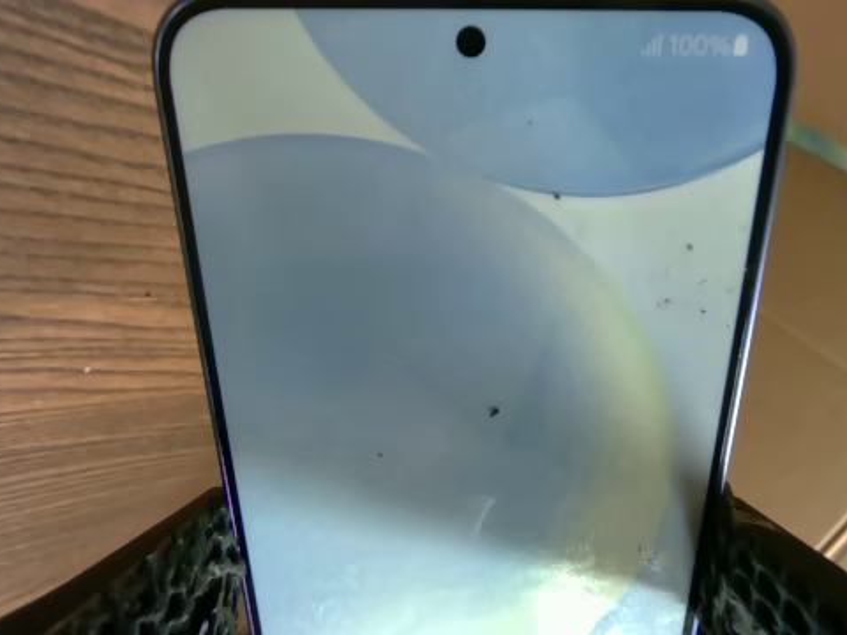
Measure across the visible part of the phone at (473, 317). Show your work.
Physical size ≈ 7.3 cm
Opposite edges: (196, 317), (752, 317)
Size in the image = 752 − 196 = 556 px
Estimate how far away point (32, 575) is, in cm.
26.6
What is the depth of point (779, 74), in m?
0.06
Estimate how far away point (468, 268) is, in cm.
7.3
